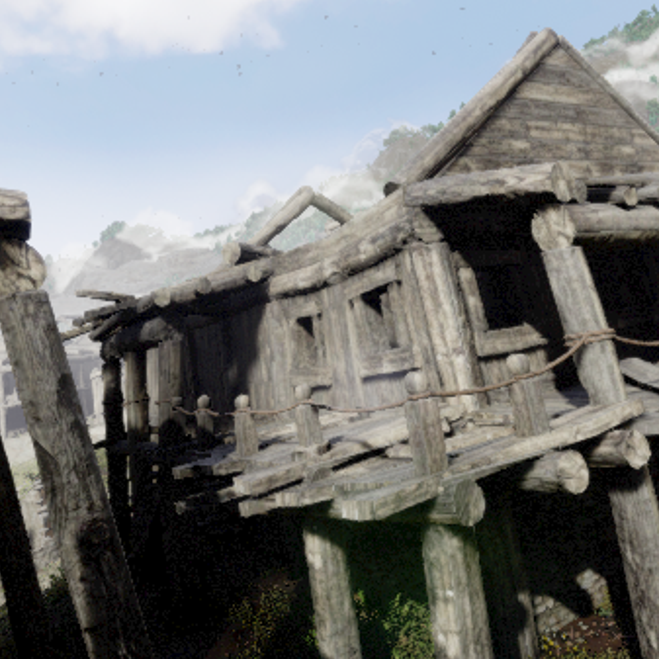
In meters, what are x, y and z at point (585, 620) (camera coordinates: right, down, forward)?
(3.31, 3.70, 8.29)

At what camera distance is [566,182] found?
21.5 ft

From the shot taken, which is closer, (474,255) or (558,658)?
(558,658)

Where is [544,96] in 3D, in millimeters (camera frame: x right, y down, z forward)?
(3812, -4134, 10602)

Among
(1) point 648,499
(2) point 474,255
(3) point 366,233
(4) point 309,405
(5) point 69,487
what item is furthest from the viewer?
(3) point 366,233

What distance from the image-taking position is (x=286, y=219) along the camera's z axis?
59.7ft

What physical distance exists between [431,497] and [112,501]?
1198 centimetres

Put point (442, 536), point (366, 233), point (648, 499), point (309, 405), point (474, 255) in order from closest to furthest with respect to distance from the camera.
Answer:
1. point (442, 536)
2. point (648, 499)
3. point (309, 405)
4. point (474, 255)
5. point (366, 233)

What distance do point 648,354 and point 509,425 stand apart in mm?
4426

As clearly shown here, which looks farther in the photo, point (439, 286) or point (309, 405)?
point (439, 286)

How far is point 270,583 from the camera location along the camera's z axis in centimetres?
1123

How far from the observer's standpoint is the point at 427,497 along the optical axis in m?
4.60

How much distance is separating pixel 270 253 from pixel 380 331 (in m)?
4.39

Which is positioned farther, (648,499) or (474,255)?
(474,255)

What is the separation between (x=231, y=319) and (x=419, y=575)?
23.1 ft

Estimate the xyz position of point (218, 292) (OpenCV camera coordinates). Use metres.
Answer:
(-2.05, -0.74, 11.71)

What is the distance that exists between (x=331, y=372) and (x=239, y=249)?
3.21 metres

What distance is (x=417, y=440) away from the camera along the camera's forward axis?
16.3 ft

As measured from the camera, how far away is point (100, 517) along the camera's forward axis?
5.37 m

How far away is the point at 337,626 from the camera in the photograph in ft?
21.9

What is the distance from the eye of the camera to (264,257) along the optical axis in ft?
42.1

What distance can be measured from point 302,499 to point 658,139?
10.8 m

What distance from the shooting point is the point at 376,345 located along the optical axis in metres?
9.47
